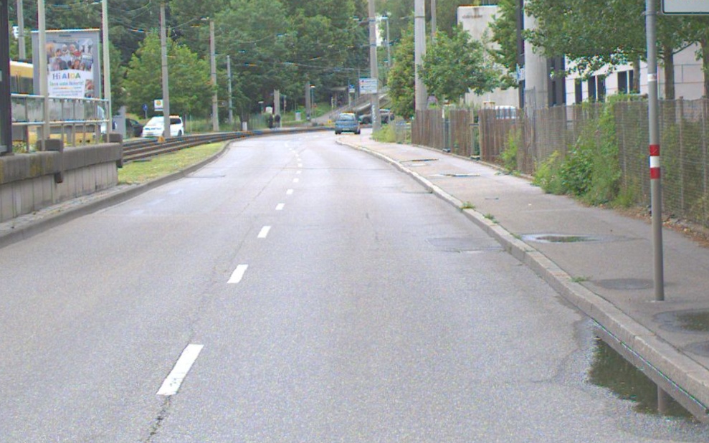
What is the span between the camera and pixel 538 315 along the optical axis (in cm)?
2021

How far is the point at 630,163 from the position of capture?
127 ft

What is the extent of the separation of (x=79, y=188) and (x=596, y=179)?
8794mm

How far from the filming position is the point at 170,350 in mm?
17009

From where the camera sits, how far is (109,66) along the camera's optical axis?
5194 cm

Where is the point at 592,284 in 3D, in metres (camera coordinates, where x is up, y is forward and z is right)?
(-0.57, 22.31, 2.16)

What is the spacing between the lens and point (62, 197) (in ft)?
126

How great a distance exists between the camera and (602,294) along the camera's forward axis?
21043 mm

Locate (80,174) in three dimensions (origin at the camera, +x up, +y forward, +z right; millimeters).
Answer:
(768, 40516, -4513)

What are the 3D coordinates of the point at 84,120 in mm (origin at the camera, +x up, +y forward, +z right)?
(1766, 42977, -4728)

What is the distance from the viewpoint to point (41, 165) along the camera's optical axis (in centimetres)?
3530

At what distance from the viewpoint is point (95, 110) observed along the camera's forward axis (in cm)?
4474

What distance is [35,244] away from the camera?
30697 millimetres
